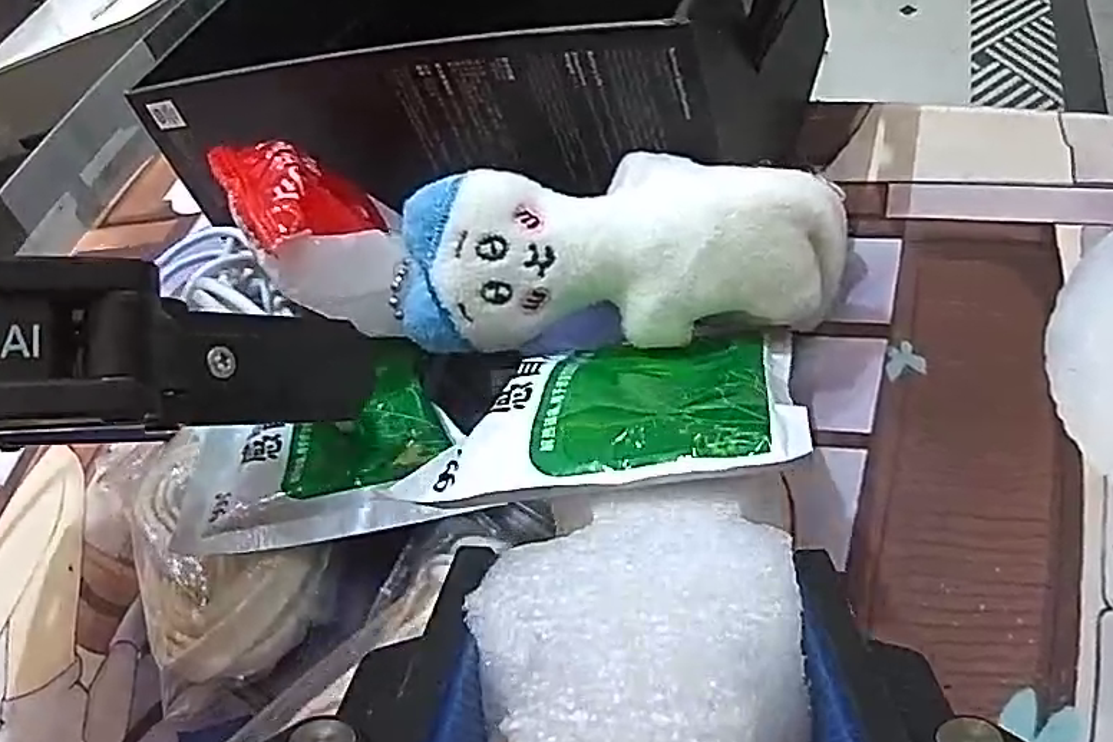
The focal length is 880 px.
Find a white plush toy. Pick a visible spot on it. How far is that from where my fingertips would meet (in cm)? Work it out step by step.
Where the fingertips would meet: at (649, 603), depth ≈ 12.9 cm
White plush toy: at (683, 243), depth ≈ 16.6 cm
Forward = object depth - fingertip depth = 16.6 - 12.9 = 3.7 cm
Right of the fingertips ≈ 0.7 cm
Down from the fingertips ≈ -5.9 cm
Total distance = √(forward² + right² + down²) = √(3.7² + 0.7² + (-5.9)²) = 7.0 cm
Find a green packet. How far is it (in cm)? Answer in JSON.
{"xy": [277, 482], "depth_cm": 17.5}
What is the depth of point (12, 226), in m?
0.401
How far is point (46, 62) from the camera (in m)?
0.935
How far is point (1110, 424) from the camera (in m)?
0.157
